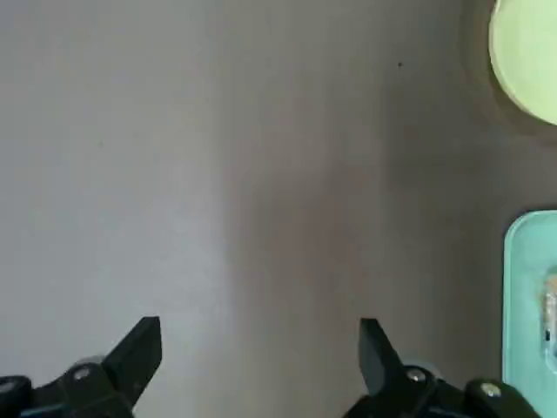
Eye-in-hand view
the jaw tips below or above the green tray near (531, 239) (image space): Below
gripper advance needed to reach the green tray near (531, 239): 20.2 cm
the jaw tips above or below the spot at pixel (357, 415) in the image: Above
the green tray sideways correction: Right 26.9 cm
